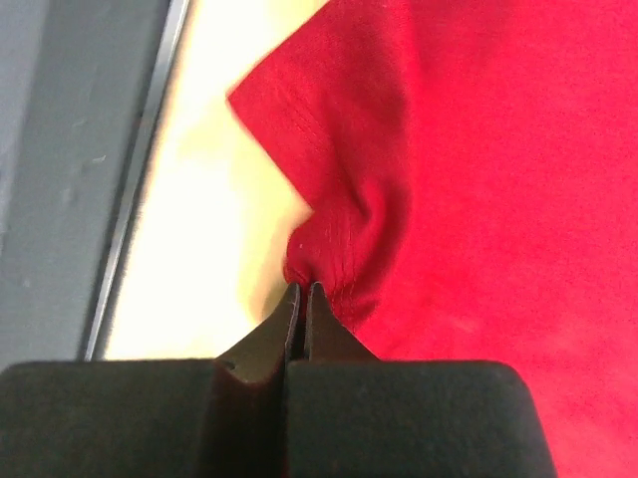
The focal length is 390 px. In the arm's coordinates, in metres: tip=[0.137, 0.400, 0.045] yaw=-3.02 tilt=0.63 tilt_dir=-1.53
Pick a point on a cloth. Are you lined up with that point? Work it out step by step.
Cloth: at (455, 136)
Going straight down, the gripper lands at: (305, 277)
Offset right in the picture ≈ 0.063 m
Offset up in the picture ≈ 0.057 m
Picture right, in the arm's axes = (cos(yaw), sin(yaw)) = (cos(-3.02), sin(-3.02)) = (-0.993, -0.121)
Picture up, in the arm's axes = (-sin(yaw), cos(yaw)) = (0.121, -0.993)
Move = offset right × picture right + offset up × picture up = 0.063 × (-0.993, -0.121) + 0.057 × (0.121, -0.993) = (-0.056, -0.064) m
Goal = tip + move = (0.137, 0.400) + (-0.056, -0.064) = (0.081, 0.336) m
Distance to move = √((-0.056)² + (-0.064)²) = 0.085 m
Lined up (within 0.02 m)? 0.085 ≥ 0.02, so no
